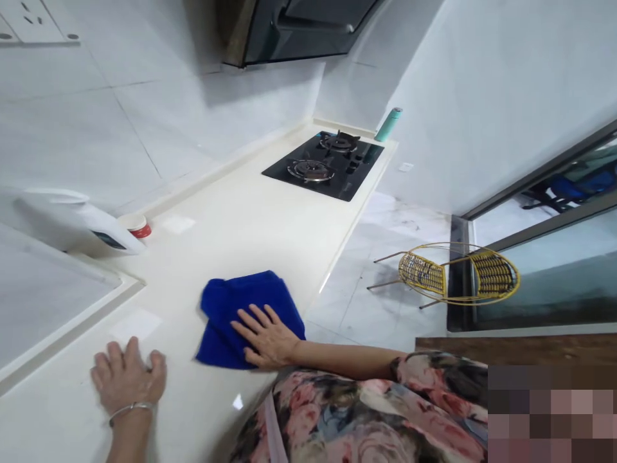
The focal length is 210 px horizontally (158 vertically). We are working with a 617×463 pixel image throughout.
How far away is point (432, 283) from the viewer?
1.359 m

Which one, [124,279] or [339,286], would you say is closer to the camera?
[124,279]

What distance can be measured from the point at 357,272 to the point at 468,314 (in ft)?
2.687

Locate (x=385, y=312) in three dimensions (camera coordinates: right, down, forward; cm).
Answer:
(47.1, 66.5, 135.3)

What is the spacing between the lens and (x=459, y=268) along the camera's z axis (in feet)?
5.915

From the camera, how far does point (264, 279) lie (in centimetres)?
54.1

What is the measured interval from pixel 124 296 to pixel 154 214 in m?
0.332

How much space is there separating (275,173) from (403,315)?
1.356 metres

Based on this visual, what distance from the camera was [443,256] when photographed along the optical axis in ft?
6.199

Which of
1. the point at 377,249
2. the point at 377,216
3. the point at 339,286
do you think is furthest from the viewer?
the point at 377,216

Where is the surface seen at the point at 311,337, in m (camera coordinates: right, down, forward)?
(0.013, 0.783, 1.174)

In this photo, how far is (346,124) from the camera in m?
1.322

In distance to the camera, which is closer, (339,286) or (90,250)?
(90,250)

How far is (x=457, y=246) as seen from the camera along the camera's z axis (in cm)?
196.6

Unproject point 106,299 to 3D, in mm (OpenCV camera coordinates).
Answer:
(-420, 185, 401)

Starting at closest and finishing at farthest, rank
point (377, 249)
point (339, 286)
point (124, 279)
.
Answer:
point (124, 279) → point (339, 286) → point (377, 249)

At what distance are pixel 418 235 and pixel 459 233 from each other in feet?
1.520

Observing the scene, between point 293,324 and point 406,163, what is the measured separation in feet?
6.637

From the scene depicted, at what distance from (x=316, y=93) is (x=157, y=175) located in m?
1.150

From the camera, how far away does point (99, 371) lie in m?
0.355

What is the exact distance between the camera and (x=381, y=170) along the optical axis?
3.607ft

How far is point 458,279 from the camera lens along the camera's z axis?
174.0 cm
